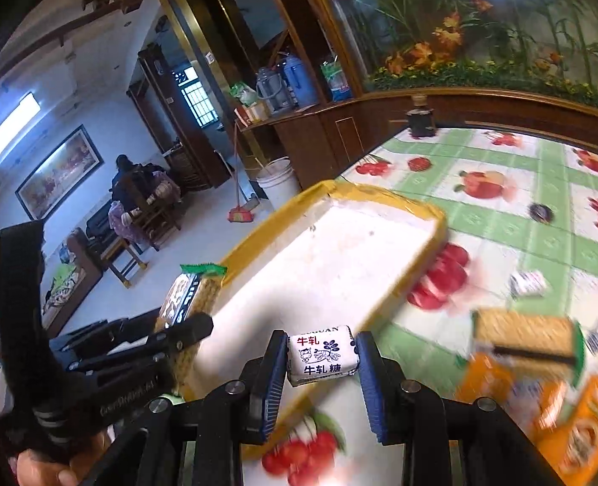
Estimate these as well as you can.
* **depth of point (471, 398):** 11 centimeters
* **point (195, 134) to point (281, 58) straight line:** 221 centimeters
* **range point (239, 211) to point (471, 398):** 235 centimeters
